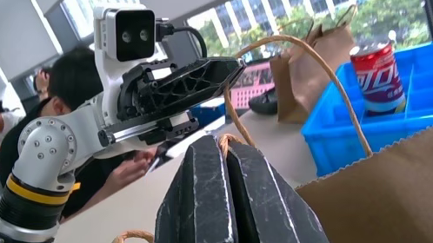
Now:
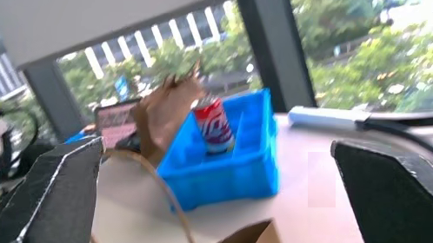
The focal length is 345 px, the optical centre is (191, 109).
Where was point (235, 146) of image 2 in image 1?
[406, 106]
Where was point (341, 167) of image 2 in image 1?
on the gripper
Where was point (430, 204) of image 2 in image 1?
on the gripper
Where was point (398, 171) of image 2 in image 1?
on the gripper
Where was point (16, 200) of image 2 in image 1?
on the gripper
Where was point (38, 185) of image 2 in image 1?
on the gripper
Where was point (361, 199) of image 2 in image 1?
on the gripper
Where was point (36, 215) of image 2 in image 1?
on the gripper
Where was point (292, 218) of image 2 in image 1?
out of view
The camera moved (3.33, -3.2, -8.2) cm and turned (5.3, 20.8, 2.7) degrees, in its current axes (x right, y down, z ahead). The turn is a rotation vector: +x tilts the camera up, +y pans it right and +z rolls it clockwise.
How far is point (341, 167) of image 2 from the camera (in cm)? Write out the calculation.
Same point in image 1: it moves with the camera, so can't triangulate
Estimated depth ≈ 10.4 cm
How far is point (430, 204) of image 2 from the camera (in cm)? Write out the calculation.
Same point in image 1: it moves with the camera, so can't triangulate
Estimated depth ≈ 6.6 cm
